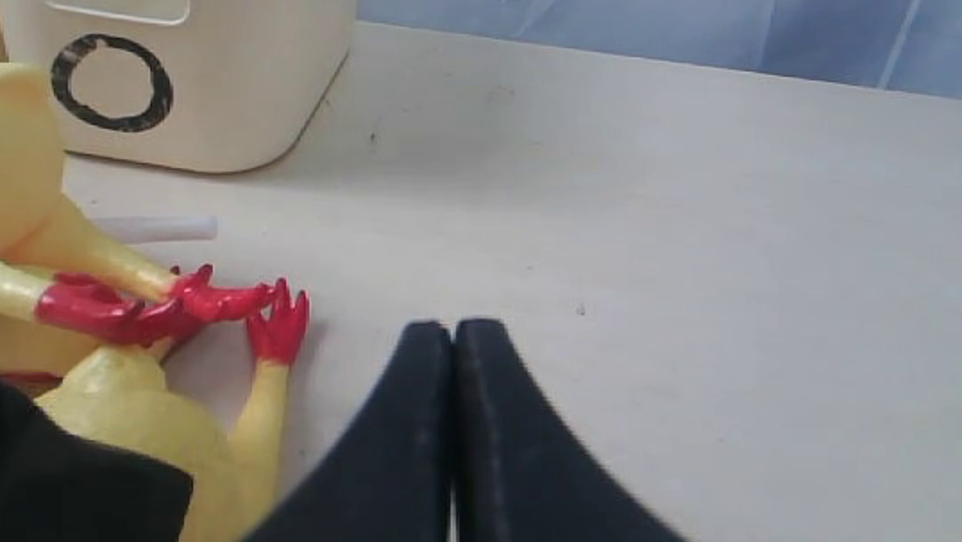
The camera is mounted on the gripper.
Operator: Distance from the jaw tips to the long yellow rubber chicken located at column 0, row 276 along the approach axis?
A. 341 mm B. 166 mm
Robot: B
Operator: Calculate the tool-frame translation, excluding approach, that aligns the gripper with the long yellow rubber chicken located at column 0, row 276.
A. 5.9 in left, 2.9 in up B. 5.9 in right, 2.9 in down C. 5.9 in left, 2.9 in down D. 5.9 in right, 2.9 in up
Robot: C
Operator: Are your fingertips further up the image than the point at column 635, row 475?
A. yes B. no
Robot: A
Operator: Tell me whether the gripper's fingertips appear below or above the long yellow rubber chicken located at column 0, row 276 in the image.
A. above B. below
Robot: B
